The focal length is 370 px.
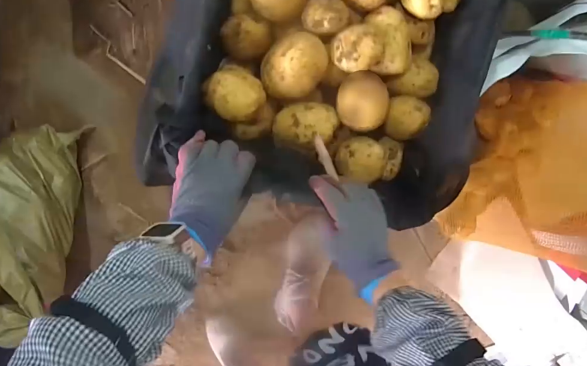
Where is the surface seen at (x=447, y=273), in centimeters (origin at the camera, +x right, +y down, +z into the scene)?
(39.4, 22.2, 86.4)

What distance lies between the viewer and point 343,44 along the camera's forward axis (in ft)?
1.394

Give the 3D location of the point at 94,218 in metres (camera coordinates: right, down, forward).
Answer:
(-0.435, 0.063, 0.726)

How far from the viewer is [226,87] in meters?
0.443

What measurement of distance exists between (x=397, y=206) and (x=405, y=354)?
22.1 centimetres

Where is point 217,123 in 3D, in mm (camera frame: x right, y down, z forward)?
(-103, -84, 501)

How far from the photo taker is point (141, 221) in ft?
2.383

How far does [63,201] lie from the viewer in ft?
2.054

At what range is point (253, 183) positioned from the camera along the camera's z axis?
18.67 inches

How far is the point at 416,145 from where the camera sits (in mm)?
519

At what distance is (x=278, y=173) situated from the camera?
0.480m

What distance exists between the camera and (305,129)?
47.1 cm

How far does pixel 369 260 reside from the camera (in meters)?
0.387
